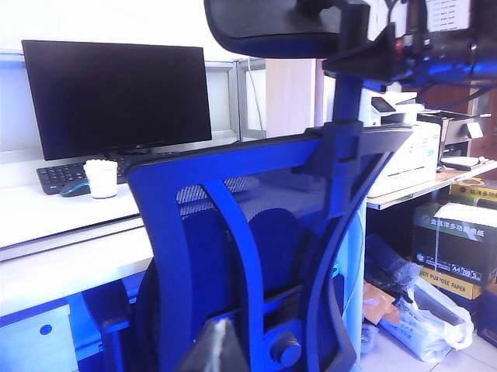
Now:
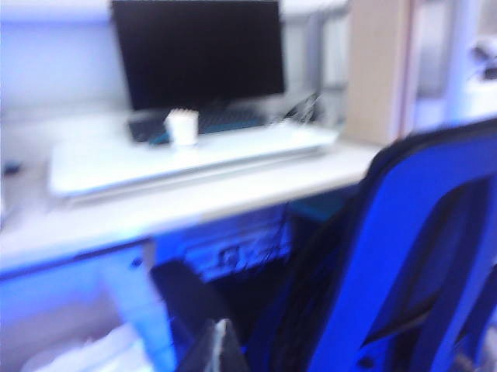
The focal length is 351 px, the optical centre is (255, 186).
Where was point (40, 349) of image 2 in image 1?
out of view
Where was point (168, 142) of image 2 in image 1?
[83, 194]
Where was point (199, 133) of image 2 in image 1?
[119, 183]
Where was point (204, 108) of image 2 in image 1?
[124, 157]
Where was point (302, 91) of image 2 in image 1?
[224, 140]
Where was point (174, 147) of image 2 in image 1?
[90, 200]
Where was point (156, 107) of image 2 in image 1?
[72, 156]
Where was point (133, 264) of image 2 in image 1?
[42, 332]
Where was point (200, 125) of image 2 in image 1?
[119, 174]
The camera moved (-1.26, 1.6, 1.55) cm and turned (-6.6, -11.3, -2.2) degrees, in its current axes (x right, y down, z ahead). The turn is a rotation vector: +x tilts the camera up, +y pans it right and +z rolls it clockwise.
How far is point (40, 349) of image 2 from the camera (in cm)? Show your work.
Match in image 1: out of view, so can't triangulate
Estimated depth ≈ 80.3 cm
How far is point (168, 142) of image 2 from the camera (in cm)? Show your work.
Match in image 1: (83, 194)
Lens distortion: small
Without the rotation = (83, 194) rotated by (6.6, 11.3, 2.2) degrees = (162, 149)
Shift in y = 149 − 142 = 7 px, too small to triangulate
Estimated depth ≈ 99.0 cm
